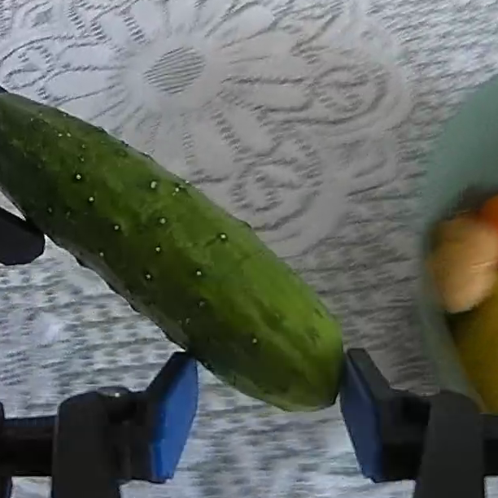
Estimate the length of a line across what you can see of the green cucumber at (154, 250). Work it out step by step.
Physical size ≈ 3.1 cm
Edges: (120, 293), (202, 194)
Size in the image = √((202 - 120)² + (293 - 194)²) = 129 px
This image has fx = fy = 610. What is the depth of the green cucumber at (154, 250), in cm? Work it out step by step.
Distance from the camera = focal length · physical size / size in the image = 610 · 3.1 / 129 = 14.7 cm
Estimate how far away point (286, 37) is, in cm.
34.8
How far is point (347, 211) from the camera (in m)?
0.288
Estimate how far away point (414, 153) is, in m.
0.303
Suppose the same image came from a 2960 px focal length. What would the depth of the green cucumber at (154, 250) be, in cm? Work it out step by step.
Distance from the camera = focal length · physical size / size in the image = 2960 · 3.1 / 129 = 71.1 cm
